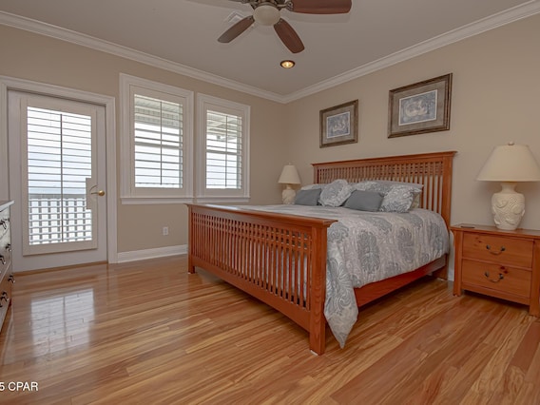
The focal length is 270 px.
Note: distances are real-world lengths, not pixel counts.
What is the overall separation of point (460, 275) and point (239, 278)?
2057mm

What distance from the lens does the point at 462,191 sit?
9.50 ft

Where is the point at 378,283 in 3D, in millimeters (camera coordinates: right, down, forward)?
(827, 615, 2034)

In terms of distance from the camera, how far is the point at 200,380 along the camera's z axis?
4.53 ft

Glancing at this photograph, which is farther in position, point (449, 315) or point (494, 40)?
point (494, 40)

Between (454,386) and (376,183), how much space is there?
2.28 metres

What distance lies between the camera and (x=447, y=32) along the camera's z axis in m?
2.91

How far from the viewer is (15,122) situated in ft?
9.58

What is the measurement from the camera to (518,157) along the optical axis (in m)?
2.23

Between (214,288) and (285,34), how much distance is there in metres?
2.39

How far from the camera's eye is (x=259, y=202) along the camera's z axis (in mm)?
4953

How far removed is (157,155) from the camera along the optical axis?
379cm

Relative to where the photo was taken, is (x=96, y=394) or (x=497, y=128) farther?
(x=497, y=128)

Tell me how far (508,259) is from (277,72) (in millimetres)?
3538

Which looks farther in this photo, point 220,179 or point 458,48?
point 220,179

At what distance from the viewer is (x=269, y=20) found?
80.0 inches

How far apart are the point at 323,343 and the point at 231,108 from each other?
382 centimetres

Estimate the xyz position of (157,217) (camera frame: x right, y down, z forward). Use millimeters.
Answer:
(-1578, 206, 3824)

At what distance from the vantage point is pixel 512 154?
88.4 inches

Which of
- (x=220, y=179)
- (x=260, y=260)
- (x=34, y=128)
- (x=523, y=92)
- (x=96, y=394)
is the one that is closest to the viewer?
(x=96, y=394)

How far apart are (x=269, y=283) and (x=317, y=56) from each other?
116 inches

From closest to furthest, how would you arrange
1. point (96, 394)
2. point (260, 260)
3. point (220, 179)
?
point (96, 394), point (260, 260), point (220, 179)

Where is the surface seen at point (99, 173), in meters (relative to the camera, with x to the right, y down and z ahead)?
(-2.13, -0.36, 3.41)
